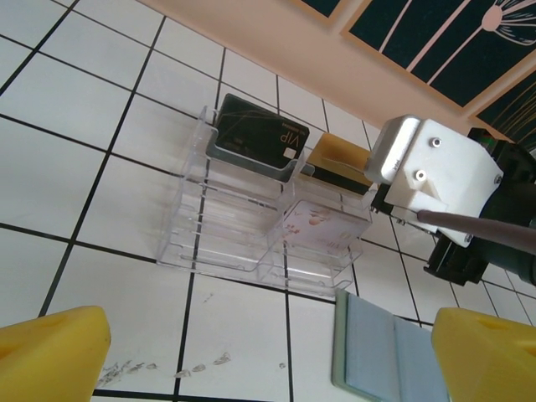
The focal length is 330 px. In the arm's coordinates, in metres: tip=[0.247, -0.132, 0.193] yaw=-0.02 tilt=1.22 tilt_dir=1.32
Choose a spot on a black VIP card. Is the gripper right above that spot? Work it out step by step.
Black VIP card: at (255, 135)
Spot straight below the gripper: below the image
Offset right in the image ~ 0.038 m
Offset up in the image ~ 0.198 m
Image right, in the arm's axes = (cos(yaw), sin(yaw)) = (cos(-0.02), sin(-0.02)) = (1.000, -0.020)
Image up, in the arm's axes = (-sin(yaw), cos(yaw)) = (0.020, 1.000)
Move = offset right * image right + offset up * image up = 0.038 * (1.000, -0.020) + 0.198 * (0.020, 1.000) = (0.042, 0.197) m
Goal = tip + move = (0.247, -0.132) + (0.042, 0.197) = (0.289, 0.065) m
Distance to move = sqrt(0.042**2 + 0.197**2) = 0.201 m
Lined up (within 0.02 m)? 0.201 >= 0.02, so no
